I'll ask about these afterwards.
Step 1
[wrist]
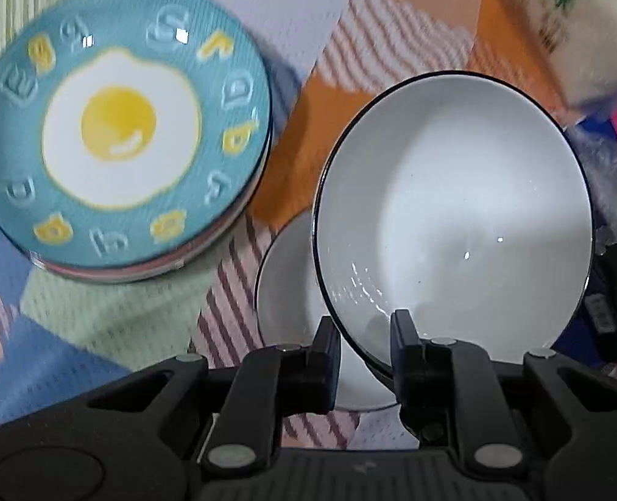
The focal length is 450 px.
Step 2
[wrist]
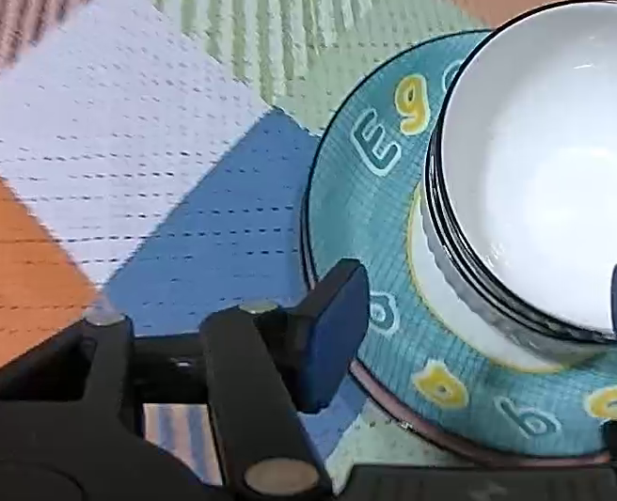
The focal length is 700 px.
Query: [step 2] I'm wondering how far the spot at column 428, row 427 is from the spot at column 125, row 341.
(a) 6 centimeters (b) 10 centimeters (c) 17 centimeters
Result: (c)
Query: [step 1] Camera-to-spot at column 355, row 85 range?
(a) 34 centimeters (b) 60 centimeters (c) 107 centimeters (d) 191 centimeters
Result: (a)
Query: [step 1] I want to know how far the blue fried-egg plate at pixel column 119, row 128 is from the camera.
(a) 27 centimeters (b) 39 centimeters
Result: (a)
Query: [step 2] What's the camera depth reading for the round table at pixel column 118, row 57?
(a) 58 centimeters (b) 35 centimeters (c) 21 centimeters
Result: (b)
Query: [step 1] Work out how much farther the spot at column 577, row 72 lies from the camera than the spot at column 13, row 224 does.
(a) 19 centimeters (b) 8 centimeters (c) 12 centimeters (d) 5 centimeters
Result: (c)
